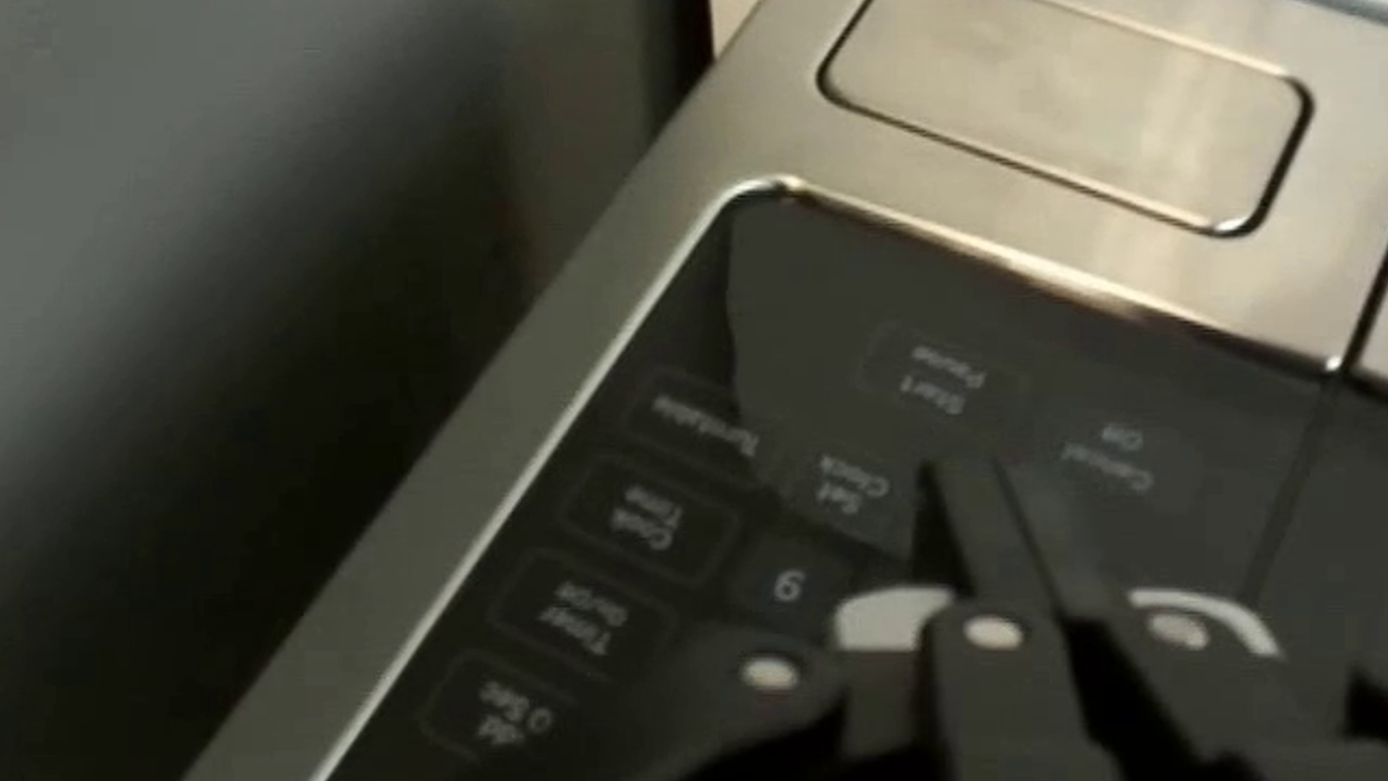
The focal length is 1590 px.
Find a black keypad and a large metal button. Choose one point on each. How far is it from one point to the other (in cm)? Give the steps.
Black keypad: at (797, 328), depth ≈ 20.7 cm
Large metal button: at (1068, 94), depth ≈ 22.4 cm
Difference across the image ≈ 5.2 cm
Depth difference = 22.4 − 20.7 = 1.7 cm
Straight-line distance = √(difference across the image² + depth difference²) = √(5.2² + 1.7²) = 5.5 cm
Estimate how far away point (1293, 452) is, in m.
0.195
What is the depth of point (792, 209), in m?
0.217
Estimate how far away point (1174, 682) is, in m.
0.121
